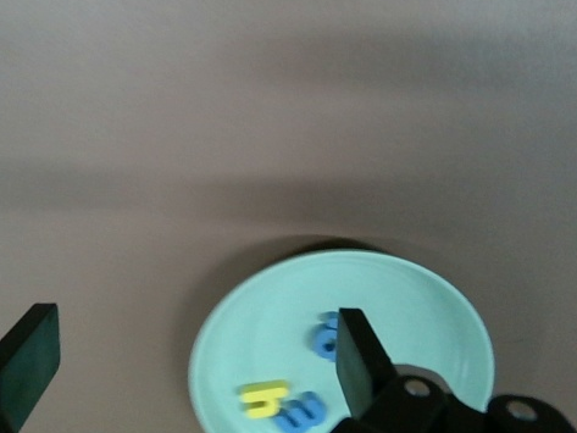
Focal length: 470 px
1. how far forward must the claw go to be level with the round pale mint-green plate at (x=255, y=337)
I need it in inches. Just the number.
6.4
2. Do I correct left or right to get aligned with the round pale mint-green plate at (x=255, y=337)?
right
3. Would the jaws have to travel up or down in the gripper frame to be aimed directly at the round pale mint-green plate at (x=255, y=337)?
down
